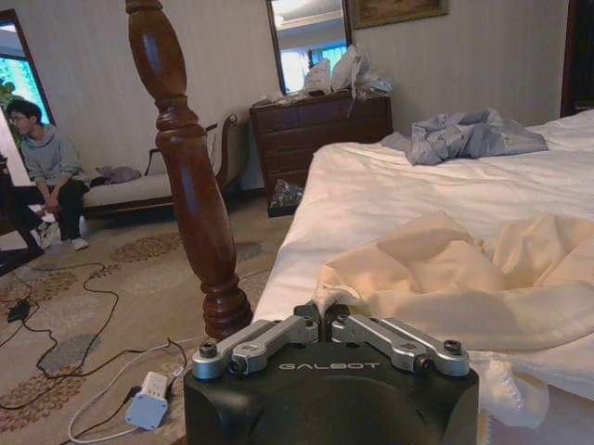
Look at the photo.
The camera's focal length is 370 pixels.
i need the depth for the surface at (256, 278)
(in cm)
Approx. 199 cm
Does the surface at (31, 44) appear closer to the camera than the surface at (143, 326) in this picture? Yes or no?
No
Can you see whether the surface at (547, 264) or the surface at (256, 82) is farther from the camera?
The surface at (256, 82)
